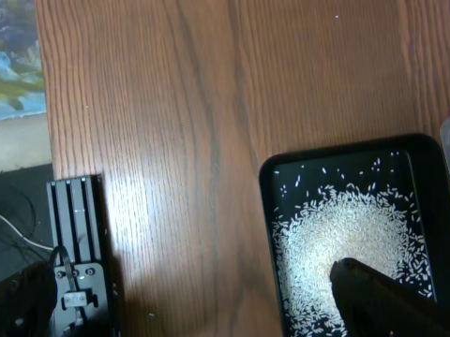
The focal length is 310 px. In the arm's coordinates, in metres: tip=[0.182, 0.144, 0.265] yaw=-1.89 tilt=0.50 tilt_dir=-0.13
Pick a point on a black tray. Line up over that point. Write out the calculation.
Black tray: pixel (424, 181)
Going straight down, the gripper lands at: (213, 205)
Gap right in the image ≈ 0.231 m
Gap up in the image ≈ 0.032 m
Image right, in the arm's axes = (cos(yaw), sin(yaw)) = (cos(-1.89), sin(-1.89)) = (-0.314, -0.949)
Image up, in the arm's axes = (-sin(yaw), cos(yaw)) = (0.949, -0.314)
Move = gap right × image right + gap up × image up = 0.231 × (-0.314, -0.949) + 0.032 × (0.949, -0.314) = (-0.042, -0.229) m
Target = tip + move = (0.182, 0.144) + (-0.042, -0.229) = (0.140, -0.085) m
Length of the move = √((-0.042)² + (-0.229)²) = 0.233 m
Lined up before the move (within 0.02 m)? 0.233 ≥ 0.02, so no
